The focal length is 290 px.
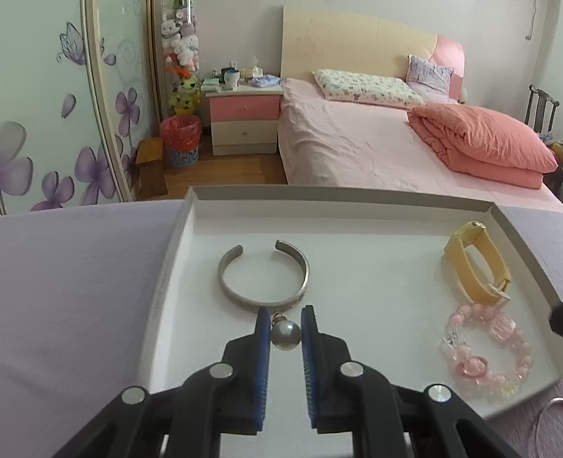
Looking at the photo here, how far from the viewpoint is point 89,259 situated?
0.22m

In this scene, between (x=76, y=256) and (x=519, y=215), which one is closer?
(x=76, y=256)

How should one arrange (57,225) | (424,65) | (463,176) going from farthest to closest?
(424,65)
(463,176)
(57,225)

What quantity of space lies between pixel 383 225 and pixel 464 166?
1.06 m

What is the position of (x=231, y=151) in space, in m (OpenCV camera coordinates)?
(-0.331, -0.515, 1.844)

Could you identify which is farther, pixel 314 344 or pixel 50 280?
pixel 50 280

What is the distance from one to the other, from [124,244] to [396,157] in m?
1.07

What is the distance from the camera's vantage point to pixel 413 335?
179mm

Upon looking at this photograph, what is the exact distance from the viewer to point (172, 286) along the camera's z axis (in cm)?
18.4

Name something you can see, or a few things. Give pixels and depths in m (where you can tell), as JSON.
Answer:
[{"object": "yellow watch", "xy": [477, 268]}, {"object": "white tray", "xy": [175, 268], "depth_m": 0.194}, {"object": "pink bead bracelet", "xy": [486, 352]}, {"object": "silver cuff", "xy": [264, 275], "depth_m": 0.215}, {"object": "grey pearl pendant", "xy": [286, 334], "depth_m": 0.114}]

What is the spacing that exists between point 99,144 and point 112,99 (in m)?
0.25

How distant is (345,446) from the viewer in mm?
123

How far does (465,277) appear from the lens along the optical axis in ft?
0.67

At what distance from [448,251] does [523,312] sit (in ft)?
0.34

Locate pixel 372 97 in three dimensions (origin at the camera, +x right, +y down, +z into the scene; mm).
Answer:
(532, -781, 1515)

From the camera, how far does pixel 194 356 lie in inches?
6.40

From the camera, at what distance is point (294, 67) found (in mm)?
1752

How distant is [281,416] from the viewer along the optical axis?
0.14 metres
